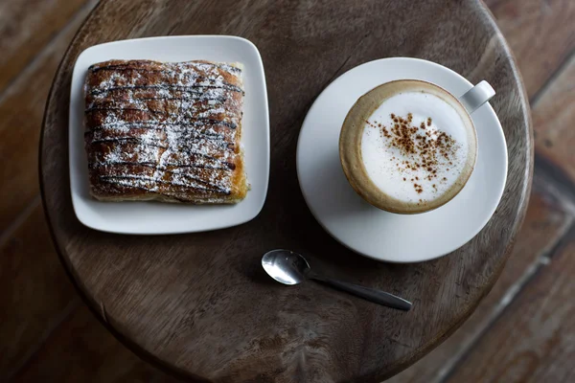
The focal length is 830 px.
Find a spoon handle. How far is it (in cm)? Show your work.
Pixel: (369, 294)
Opposite edges: (310, 277), (410, 306)
Span in the image = sqrt((410 - 310)^2 + (306 - 277)^2) = 104 px
Real span: about 7.8 cm
Depth = focal length * real span / span in the image = 830 * 7.8 / 104 = 62.2 cm
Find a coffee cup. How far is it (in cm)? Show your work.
Pixel: (410, 145)
Opposite edges: (349, 181), (494, 93)
Span in the image = sqrt((494 - 349)^2 + (181 - 93)^2) = 170 px
Real span: about 11.9 cm
Depth = focal length * real span / span in the image = 830 * 11.9 / 170 = 58.1 cm
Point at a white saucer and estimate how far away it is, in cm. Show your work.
Pixel: (370, 218)
Opposite edges: (303, 124), (487, 220)
Span in the image = sqrt((487 - 303)^2 + (220 - 124)^2) = 208 px
Real span: about 15.4 cm
Depth = focal length * real span / span in the image = 830 * 15.4 / 208 = 61.5 cm
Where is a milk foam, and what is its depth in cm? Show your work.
Pixel: (397, 159)
Opposite edges: (399, 199), (428, 94)
Span in the image = sqrt((428 - 399)^2 + (199 - 94)^2) = 109 px
Real span: about 7.6 cm
Depth = focal length * real span / span in the image = 830 * 7.6 / 109 = 57.9 cm
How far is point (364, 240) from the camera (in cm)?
60.8
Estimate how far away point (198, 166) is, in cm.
61.8
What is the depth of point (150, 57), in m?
0.641
